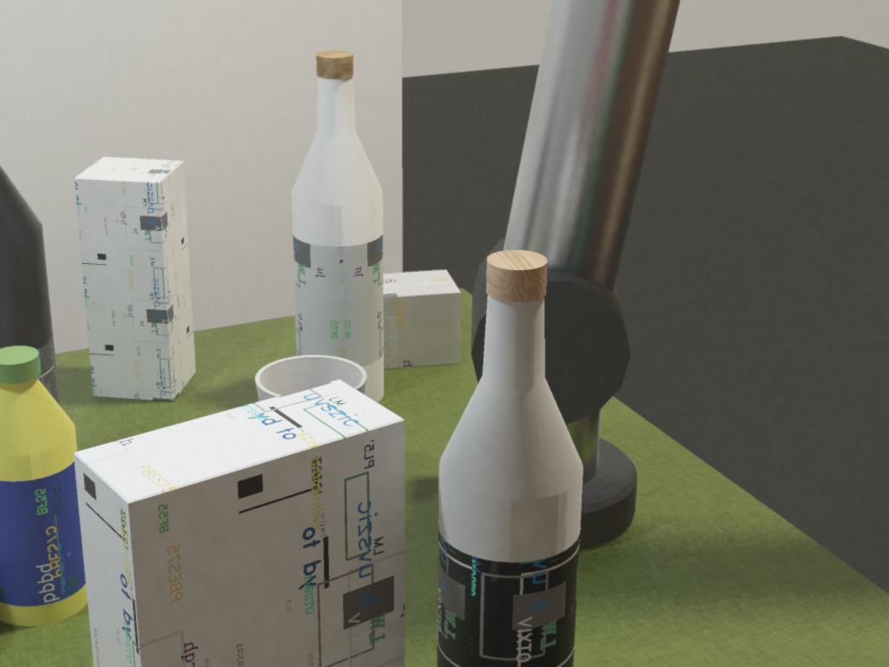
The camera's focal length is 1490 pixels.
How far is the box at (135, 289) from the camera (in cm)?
129.1
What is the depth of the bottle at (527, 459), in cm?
77.2
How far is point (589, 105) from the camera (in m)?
0.97
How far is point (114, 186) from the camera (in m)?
1.23
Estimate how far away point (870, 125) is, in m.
5.40
